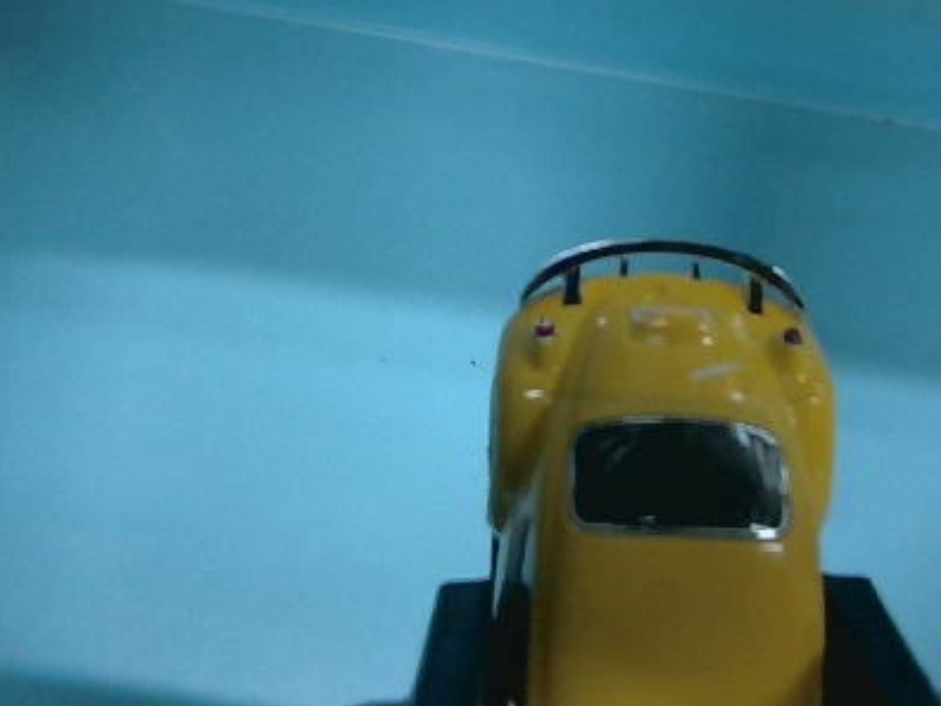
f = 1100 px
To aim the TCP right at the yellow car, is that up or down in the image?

Up.

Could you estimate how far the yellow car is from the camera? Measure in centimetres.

13.9 cm.

